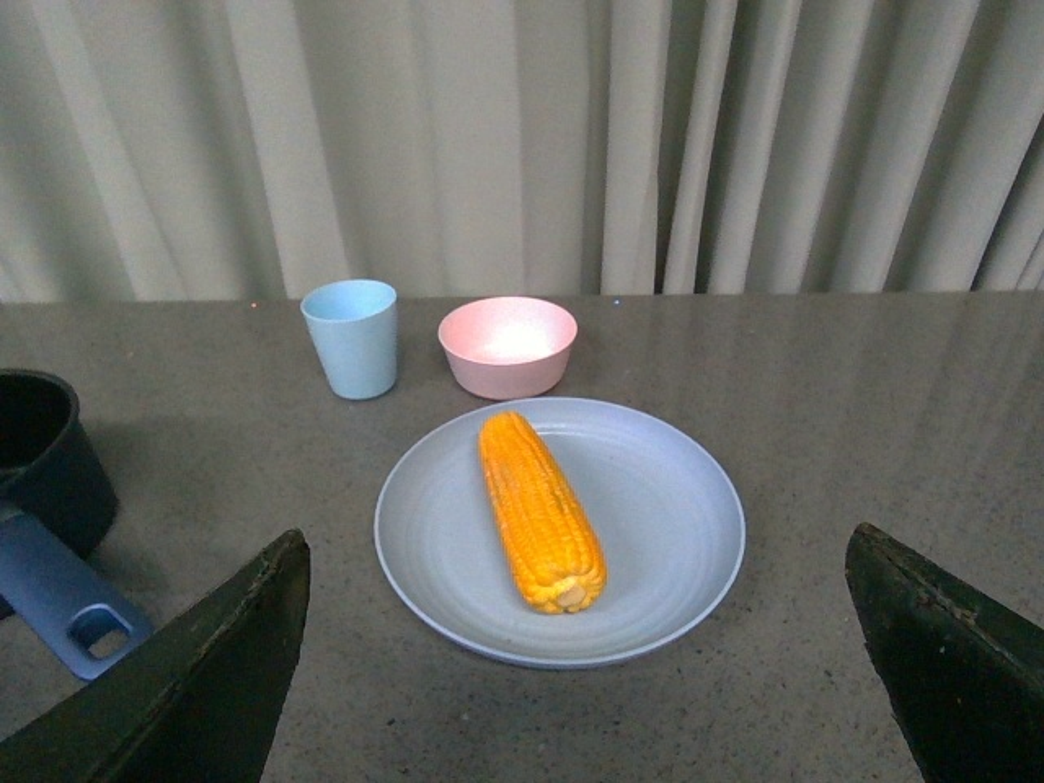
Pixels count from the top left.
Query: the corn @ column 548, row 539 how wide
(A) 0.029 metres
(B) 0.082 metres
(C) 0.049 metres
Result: (C) 0.049 metres
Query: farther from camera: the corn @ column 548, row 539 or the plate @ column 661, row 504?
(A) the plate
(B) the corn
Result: (A) the plate
